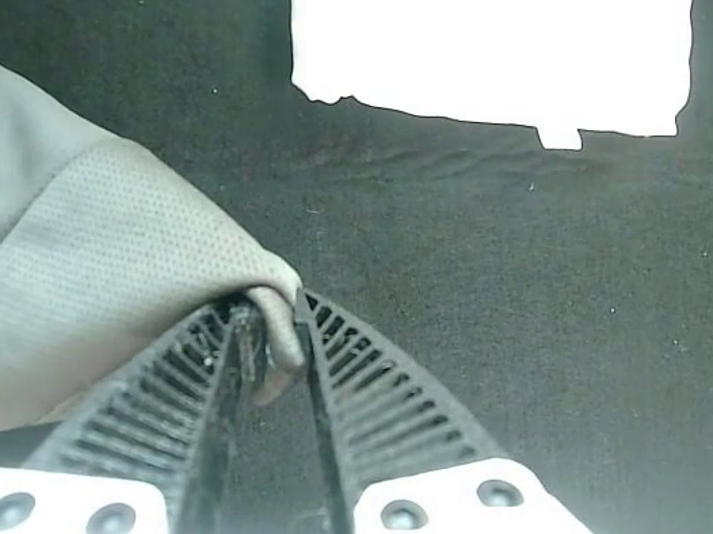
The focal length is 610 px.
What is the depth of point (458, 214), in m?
0.258
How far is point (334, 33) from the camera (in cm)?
25.7
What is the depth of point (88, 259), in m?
0.132
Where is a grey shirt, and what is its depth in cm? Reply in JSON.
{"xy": [50, 256], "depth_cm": 13.4}
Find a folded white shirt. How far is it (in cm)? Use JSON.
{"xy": [490, 3], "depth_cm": 26.5}
